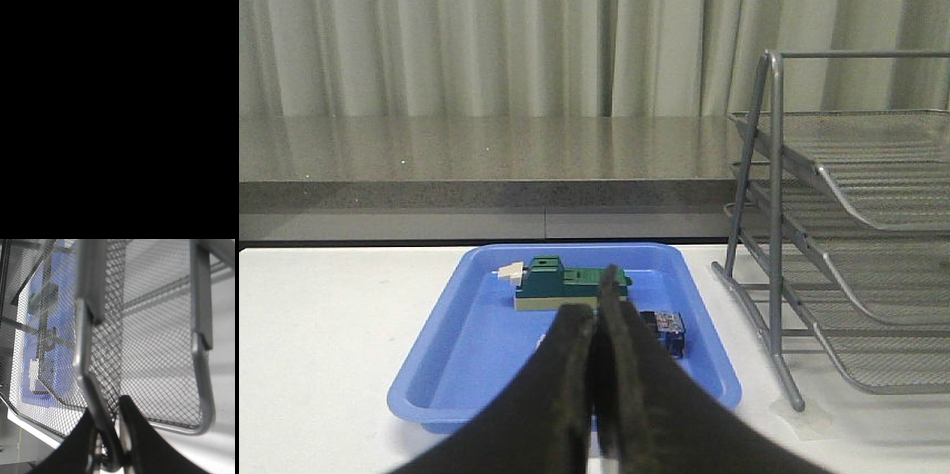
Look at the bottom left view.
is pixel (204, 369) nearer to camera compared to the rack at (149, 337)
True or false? True
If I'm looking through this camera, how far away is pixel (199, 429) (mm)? About 130 millimetres
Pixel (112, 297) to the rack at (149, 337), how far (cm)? About 13.1 centimetres
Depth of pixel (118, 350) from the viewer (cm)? About 11.6 centimetres
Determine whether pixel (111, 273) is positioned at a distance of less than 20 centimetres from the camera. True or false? True
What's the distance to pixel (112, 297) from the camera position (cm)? About 11.6 centimetres
